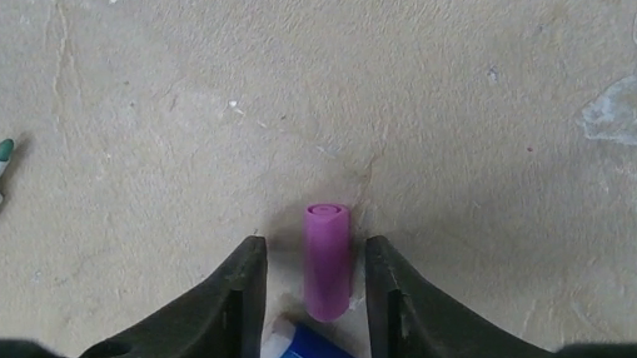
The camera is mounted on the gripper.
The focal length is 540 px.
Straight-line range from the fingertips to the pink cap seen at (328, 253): 0.6 centimeters.
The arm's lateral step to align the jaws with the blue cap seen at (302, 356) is 0.4 centimeters to the left.
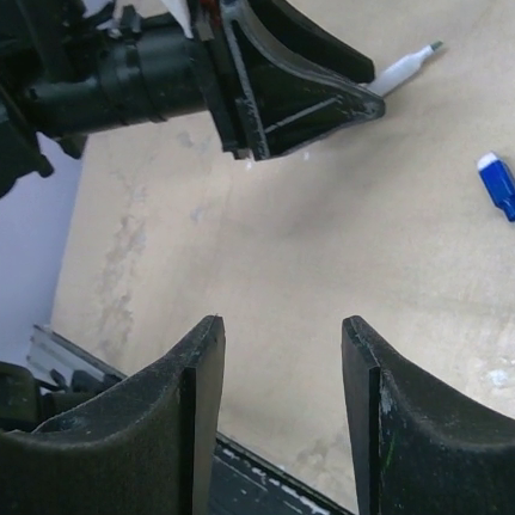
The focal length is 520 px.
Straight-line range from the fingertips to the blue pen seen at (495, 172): 17.8 centimeters.
